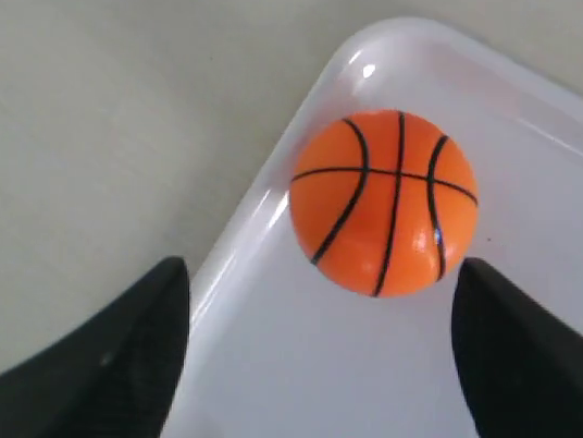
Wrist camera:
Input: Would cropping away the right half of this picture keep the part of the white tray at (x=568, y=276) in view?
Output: no
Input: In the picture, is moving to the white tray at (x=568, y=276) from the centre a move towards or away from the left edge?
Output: away from
